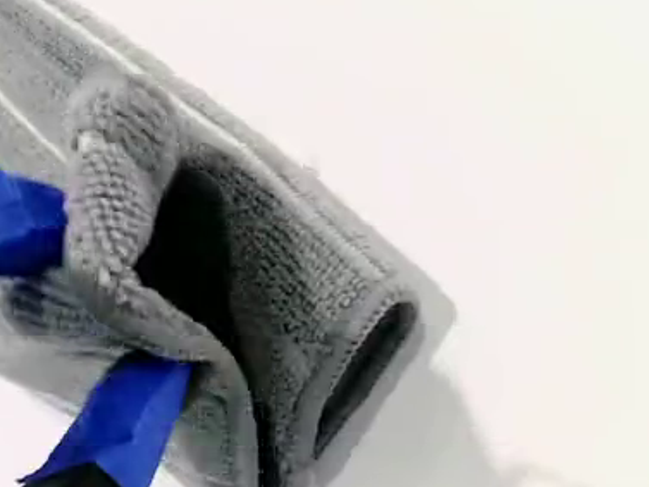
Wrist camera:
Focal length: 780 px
Query: i need the depth for the point at (405, 95)
Result: 162 mm
Query: Of the point at (482, 377) and the point at (167, 19), is the latter farther from the camera?
Result: Yes
Query: What's the camera's distance to the point at (293, 23)?
Result: 173 mm
